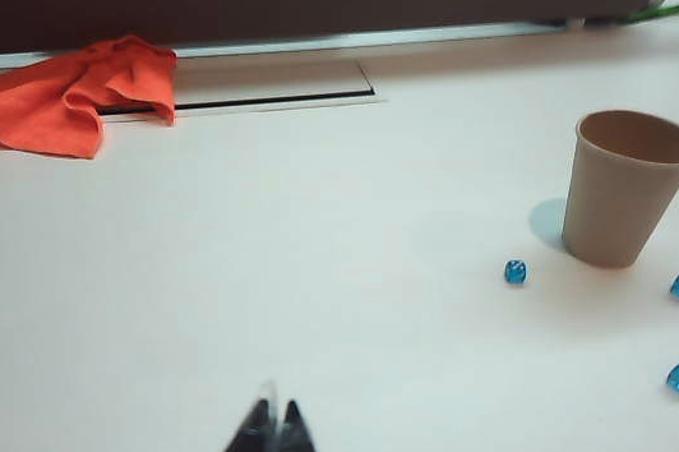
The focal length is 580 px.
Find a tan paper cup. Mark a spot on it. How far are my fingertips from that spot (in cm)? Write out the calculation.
Where the fingertips would meet: pixel (274, 424), depth ≈ 9.5 cm
Tan paper cup: pixel (603, 221), depth ≈ 39.1 cm
Forward = object depth − fingertip depth = 39.1 − 9.5 = 29.6 cm
Right of the fingertips ≈ 19.2 cm
Down from the fingertips ≈ -1.8 cm
Straight-line distance = √(forward² + right² + down²) = √(29.6² + 19.2² + (-1.8)²) = 35.3 cm
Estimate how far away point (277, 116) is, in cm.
58.9
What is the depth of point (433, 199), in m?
0.477
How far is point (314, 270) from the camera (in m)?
0.408
